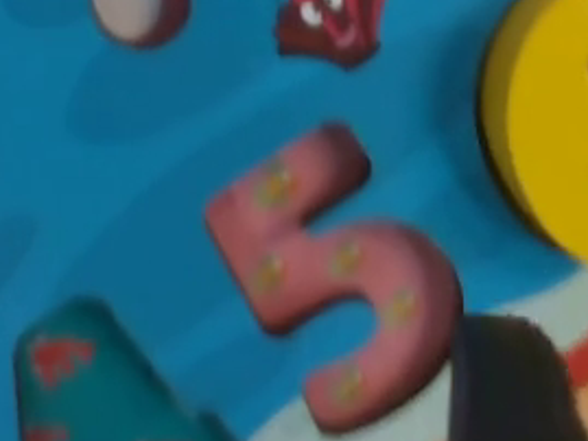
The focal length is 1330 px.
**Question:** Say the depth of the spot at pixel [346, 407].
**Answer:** 18.0cm

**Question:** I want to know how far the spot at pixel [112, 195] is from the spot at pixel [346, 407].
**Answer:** 4.3cm

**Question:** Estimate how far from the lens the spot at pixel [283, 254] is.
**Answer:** 17.4cm

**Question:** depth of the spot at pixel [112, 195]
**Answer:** 16.8cm

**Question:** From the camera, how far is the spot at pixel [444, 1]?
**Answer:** 16.5cm

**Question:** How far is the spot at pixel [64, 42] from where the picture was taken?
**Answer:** 16.2cm

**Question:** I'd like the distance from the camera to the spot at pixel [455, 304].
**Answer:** 17.8cm

